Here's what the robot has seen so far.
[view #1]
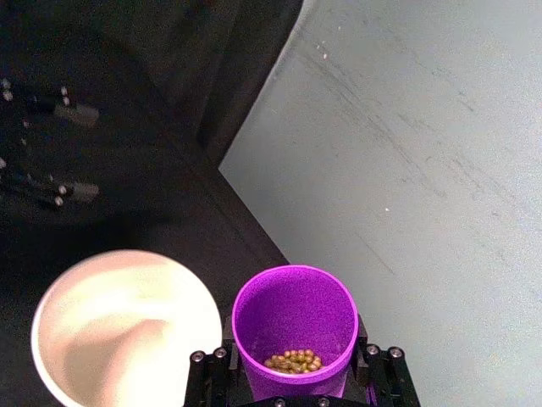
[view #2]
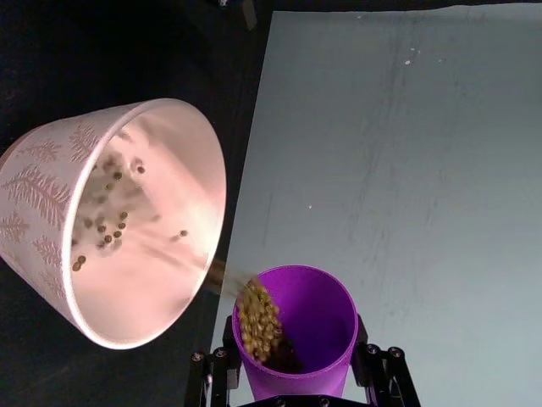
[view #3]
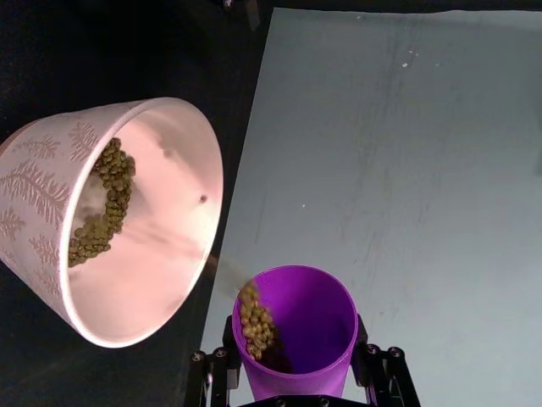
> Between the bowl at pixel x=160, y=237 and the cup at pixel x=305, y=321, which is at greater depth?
the bowl
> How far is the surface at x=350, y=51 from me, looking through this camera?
0.689 m
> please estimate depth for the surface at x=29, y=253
0.132 m
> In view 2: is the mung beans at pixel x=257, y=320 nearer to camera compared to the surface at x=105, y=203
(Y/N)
Y
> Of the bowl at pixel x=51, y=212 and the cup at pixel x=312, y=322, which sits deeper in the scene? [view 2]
the cup
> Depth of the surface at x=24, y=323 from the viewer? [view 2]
0.195 m
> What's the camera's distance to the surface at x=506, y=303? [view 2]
0.612 m
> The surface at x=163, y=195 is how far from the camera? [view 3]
0.241 m
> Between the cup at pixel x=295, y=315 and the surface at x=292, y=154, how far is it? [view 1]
0.661 m
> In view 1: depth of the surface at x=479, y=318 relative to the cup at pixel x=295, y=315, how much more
0.440 m
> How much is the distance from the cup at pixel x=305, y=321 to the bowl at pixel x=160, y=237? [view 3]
0.125 m
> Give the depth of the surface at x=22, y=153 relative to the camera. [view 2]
0.152 m
